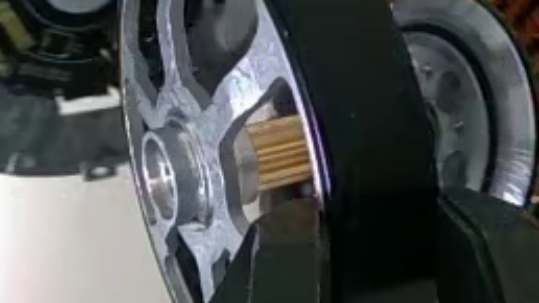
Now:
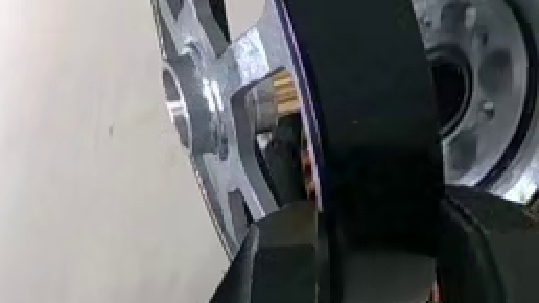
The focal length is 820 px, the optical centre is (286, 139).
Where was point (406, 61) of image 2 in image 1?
moved
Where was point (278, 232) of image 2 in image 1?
on the gripper
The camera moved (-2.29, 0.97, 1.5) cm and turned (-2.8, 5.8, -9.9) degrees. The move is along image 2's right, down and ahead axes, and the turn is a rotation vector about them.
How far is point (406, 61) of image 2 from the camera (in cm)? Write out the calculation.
Match in image 1: it moved, so can't triangulate
Depth by eye: about 8.9 cm
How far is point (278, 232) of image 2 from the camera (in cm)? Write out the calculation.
Match in image 1: it moves with the camera, so can't triangulate
Depth by eye: about 8.5 cm
